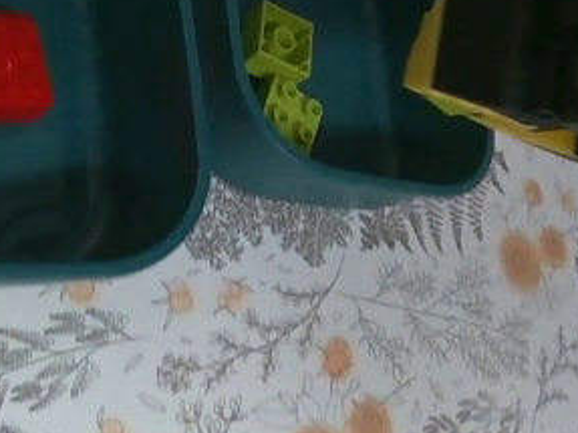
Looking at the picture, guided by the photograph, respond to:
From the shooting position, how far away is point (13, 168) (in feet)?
1.033

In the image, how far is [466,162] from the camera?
1.364ft

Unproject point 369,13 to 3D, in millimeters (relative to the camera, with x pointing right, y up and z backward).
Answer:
(48, 122, -482)

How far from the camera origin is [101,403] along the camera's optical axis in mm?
312

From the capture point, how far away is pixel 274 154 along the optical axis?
1.082 ft

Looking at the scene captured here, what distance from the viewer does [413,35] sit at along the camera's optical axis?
0.465 metres

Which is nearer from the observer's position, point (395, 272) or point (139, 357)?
point (139, 357)

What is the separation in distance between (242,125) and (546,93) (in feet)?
0.405

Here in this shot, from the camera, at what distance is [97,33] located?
35.4 cm

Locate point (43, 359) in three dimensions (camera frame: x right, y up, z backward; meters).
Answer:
(-0.097, -0.057, -0.303)

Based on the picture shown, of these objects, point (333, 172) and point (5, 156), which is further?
point (333, 172)

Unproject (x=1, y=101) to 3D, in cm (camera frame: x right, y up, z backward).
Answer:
(-11.3, 4.5, -30.2)

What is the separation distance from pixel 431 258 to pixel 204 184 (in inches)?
8.15

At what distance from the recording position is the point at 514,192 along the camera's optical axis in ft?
1.739

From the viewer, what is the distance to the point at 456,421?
434mm

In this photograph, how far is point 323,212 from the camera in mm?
418

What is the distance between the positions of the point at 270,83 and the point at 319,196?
2.48 inches

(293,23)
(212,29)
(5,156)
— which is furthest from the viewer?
(293,23)

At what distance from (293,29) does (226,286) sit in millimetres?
143

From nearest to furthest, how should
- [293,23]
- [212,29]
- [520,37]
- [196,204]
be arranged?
[520,37] < [196,204] < [212,29] < [293,23]

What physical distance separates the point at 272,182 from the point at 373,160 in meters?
0.104

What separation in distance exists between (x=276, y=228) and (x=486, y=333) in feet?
0.518
